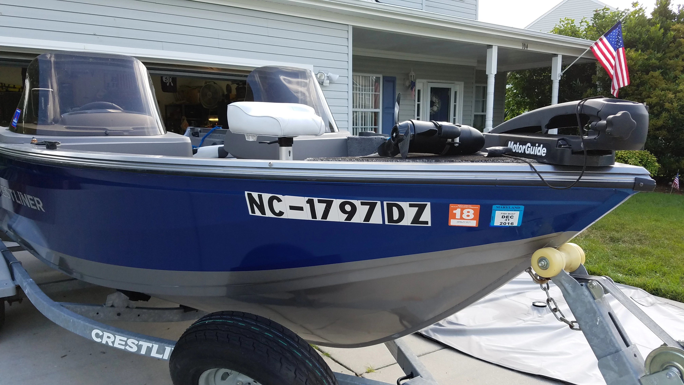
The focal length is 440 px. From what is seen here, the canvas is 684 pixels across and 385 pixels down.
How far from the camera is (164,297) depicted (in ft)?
7.47

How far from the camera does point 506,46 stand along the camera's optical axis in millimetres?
10336

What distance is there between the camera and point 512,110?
17.0 metres

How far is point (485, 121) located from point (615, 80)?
4890 mm

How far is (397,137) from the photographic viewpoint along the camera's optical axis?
81.2 inches

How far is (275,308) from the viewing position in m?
2.12

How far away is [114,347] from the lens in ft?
7.16

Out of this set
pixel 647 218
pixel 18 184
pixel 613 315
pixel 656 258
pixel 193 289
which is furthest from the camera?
pixel 647 218

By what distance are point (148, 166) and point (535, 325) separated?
2856 millimetres

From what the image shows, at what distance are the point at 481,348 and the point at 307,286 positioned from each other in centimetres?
162

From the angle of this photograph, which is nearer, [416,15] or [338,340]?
[338,340]

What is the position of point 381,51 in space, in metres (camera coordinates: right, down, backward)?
(0.97, -3.46, -10.73)

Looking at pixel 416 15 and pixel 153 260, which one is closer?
pixel 153 260

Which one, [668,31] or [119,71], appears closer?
[119,71]

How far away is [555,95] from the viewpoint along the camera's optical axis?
10977mm

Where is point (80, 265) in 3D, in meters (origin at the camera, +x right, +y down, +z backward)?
(-1.46, 0.41, -2.45)

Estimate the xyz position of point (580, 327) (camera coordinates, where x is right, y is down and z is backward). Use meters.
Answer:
(0.88, 0.50, -1.62)

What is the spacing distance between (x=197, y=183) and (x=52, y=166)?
1.01m

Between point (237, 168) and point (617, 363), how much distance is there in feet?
5.11

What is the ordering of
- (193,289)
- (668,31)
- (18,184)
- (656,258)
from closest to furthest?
(193,289) < (18,184) < (656,258) < (668,31)

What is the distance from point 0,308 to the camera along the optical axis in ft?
10.4

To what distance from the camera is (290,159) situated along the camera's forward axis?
2.06 m

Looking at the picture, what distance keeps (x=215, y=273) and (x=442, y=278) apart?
1.03 meters
